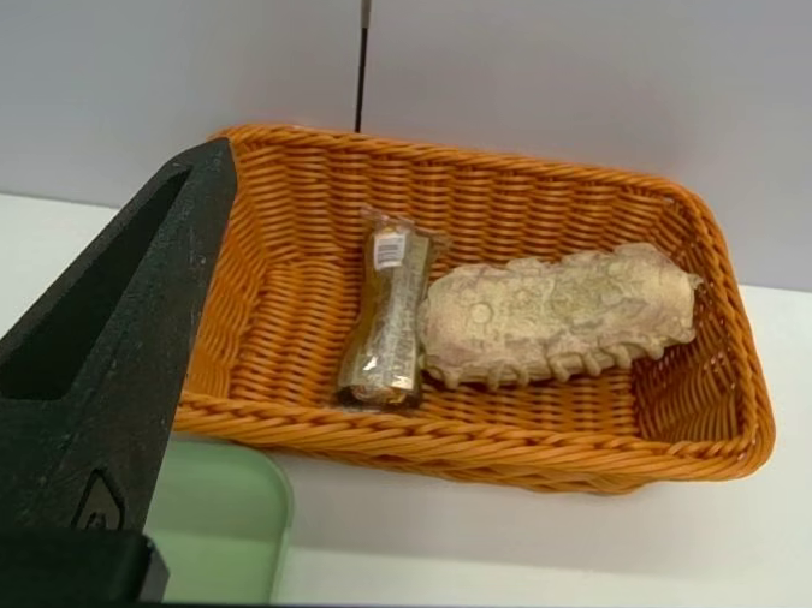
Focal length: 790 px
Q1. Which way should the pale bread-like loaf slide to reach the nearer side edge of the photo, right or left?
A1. right

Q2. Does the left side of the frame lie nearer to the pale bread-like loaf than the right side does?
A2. no

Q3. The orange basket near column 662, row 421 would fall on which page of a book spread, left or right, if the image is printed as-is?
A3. right

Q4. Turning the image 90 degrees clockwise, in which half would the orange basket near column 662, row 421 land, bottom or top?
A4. bottom

